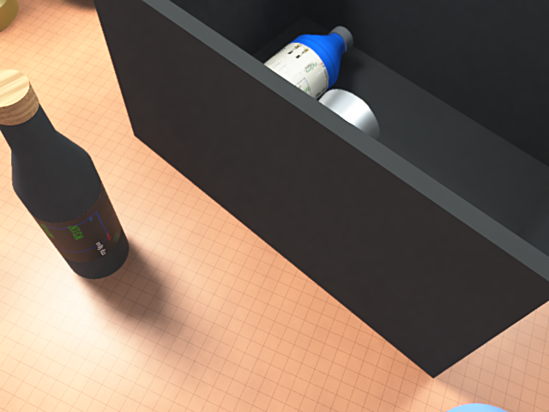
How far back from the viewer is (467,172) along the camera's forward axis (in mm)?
576

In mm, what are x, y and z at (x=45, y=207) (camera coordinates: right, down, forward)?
(-167, 1, 376)

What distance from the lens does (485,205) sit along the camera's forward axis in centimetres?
55.5

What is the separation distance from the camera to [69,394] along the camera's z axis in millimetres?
443

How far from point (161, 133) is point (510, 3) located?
36.0 centimetres

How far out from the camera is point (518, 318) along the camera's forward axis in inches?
12.49

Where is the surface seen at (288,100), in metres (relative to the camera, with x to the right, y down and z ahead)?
(0.009, -0.067, 0.331)

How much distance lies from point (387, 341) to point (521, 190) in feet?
0.779

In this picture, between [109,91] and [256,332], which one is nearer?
[256,332]

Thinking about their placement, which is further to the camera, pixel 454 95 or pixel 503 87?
pixel 454 95

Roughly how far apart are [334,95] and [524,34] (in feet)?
0.627

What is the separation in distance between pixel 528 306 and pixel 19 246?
17.76 inches

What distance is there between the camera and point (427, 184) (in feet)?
0.997

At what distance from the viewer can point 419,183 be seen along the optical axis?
0.998 ft

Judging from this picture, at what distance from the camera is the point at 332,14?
0.656m

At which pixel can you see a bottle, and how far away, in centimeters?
(59, 184), 36.8 centimeters

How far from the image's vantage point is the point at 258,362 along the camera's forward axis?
464mm

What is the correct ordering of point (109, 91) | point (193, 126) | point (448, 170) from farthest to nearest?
point (109, 91)
point (448, 170)
point (193, 126)
